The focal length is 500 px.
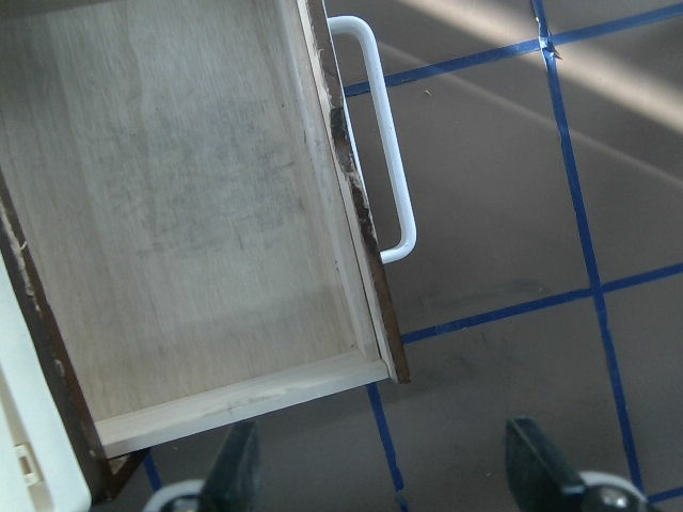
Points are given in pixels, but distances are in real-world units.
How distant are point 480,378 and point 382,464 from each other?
0.13 metres

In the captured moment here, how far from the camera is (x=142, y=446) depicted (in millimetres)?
310

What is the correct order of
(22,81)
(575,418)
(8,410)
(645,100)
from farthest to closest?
(575,418)
(645,100)
(22,81)
(8,410)

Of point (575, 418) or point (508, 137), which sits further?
point (575, 418)

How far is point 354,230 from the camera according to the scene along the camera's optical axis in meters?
0.31

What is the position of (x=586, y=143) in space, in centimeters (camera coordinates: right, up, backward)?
(22.5, 10.6, -45.7)

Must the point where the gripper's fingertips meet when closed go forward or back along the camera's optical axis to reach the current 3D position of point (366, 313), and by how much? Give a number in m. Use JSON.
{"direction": "forward", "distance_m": 0.175}

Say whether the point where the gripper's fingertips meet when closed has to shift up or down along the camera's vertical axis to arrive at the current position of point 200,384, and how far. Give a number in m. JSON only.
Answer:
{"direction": "down", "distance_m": 0.034}

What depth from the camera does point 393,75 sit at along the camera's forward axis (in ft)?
1.47

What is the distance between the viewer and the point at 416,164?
0.46 metres

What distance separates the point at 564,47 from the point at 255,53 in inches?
11.23

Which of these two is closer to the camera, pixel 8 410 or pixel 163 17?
pixel 8 410

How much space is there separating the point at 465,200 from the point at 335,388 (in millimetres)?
226

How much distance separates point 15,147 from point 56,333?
139 mm

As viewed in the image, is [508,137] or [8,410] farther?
[508,137]

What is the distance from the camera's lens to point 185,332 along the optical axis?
1.154 feet

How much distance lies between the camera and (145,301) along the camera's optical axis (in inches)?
13.61

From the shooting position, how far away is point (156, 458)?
490 mm

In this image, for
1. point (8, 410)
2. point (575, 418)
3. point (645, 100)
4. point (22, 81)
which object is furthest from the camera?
point (575, 418)

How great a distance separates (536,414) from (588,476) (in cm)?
8.6

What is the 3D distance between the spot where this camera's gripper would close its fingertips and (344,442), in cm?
35.0

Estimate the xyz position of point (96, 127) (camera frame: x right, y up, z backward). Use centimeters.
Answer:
(-16.5, 8.7, -33.0)

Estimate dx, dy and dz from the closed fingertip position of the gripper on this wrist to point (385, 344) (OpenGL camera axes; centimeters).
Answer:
(1.5, 0.3, -15.7)

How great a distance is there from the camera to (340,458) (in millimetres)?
490

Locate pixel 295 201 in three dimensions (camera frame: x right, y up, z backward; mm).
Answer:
(-34, 41, -355)

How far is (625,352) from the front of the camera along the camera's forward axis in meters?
0.48

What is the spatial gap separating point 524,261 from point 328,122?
0.26 meters
